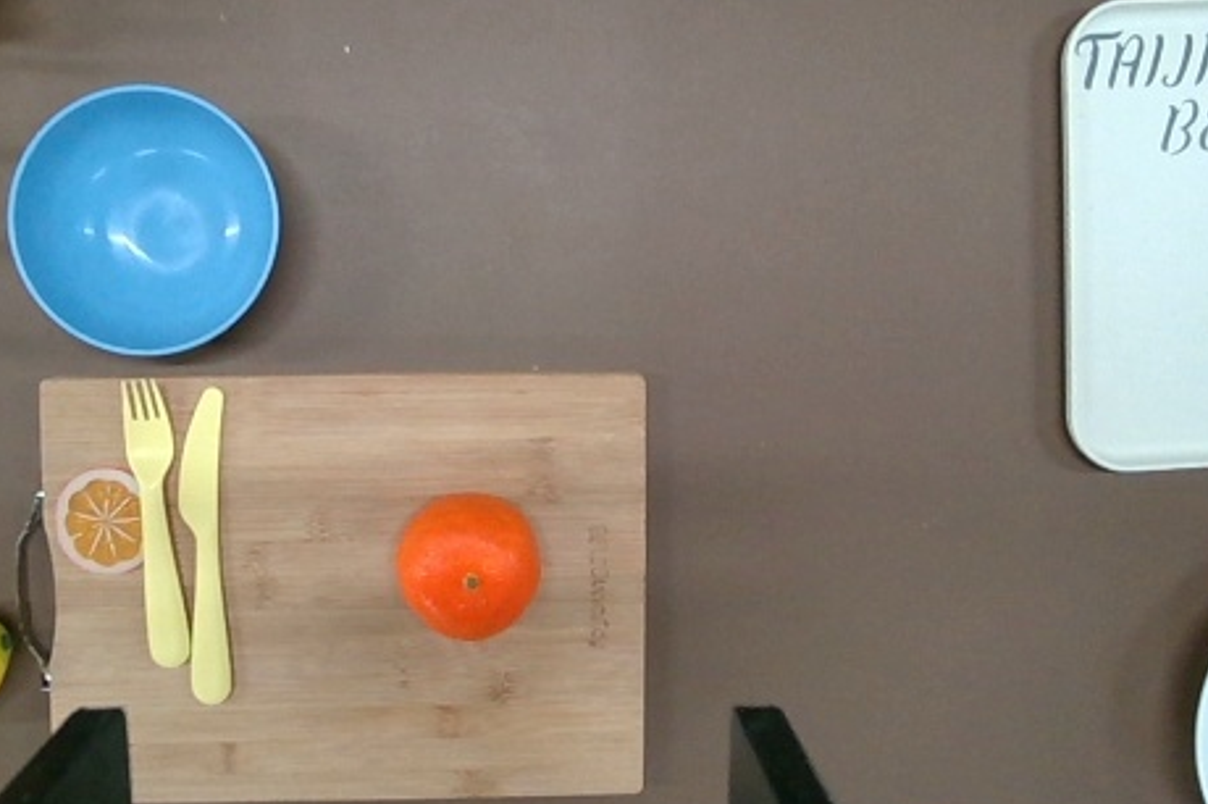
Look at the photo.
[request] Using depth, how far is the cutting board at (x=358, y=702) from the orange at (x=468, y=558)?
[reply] 12.9 centimeters
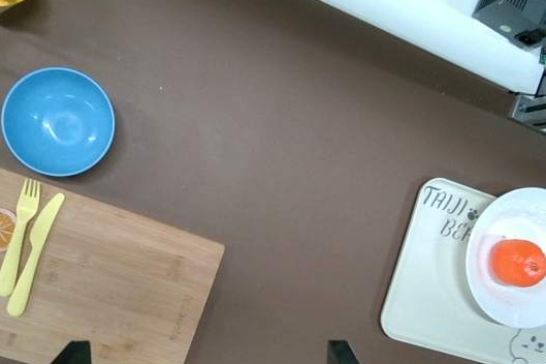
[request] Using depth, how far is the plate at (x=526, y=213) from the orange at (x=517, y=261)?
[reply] 9.8 centimeters
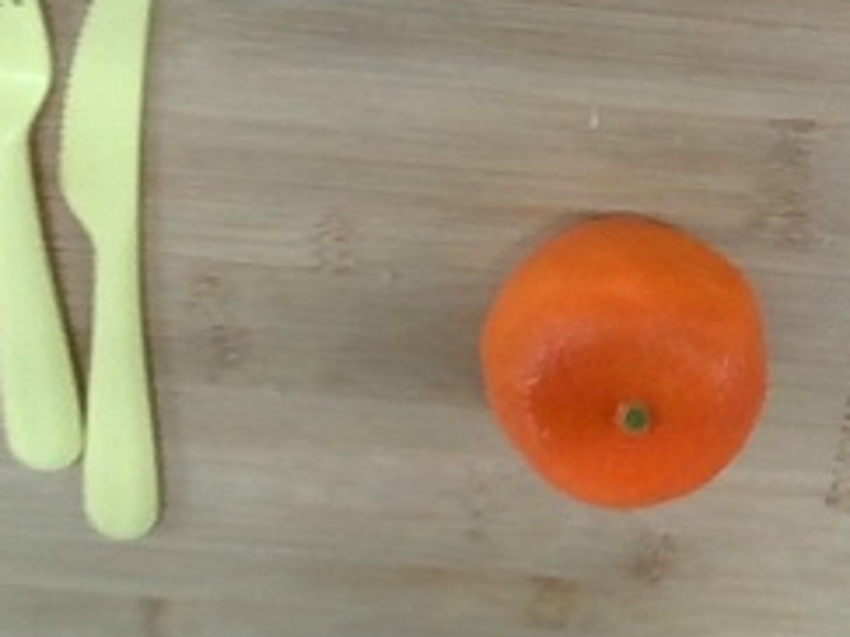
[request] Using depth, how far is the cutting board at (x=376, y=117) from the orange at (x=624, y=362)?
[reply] 9.9 centimeters
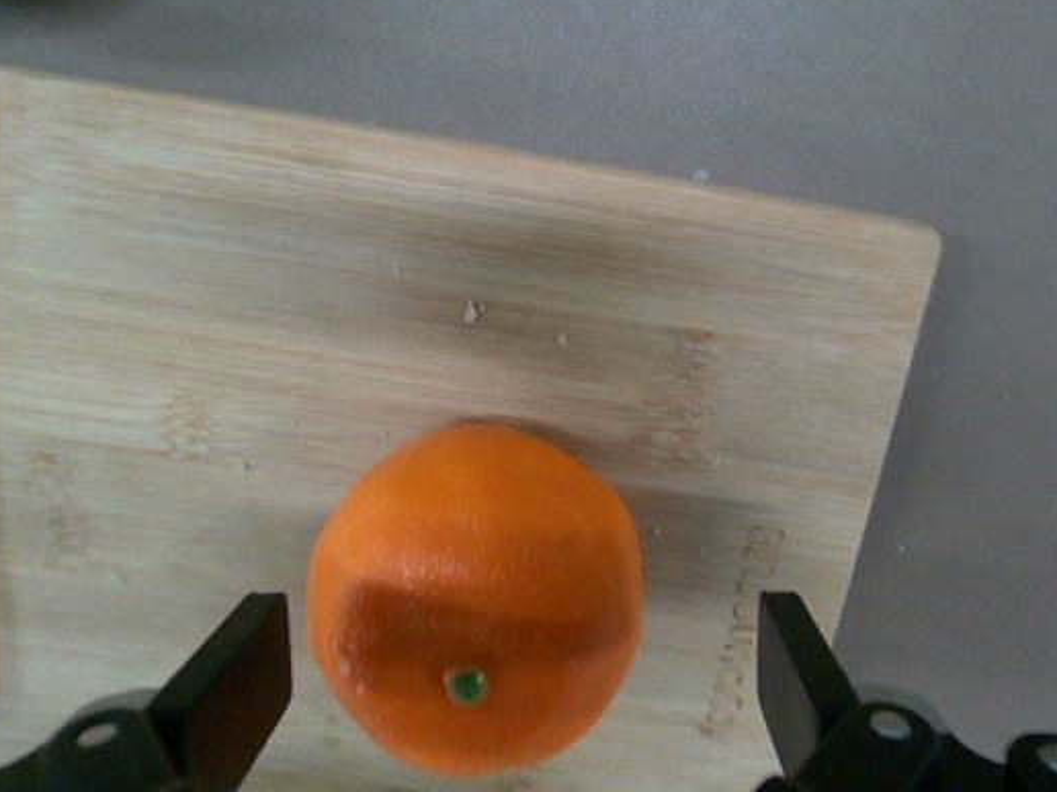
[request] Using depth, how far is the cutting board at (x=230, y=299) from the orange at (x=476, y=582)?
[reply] 9.7 centimeters
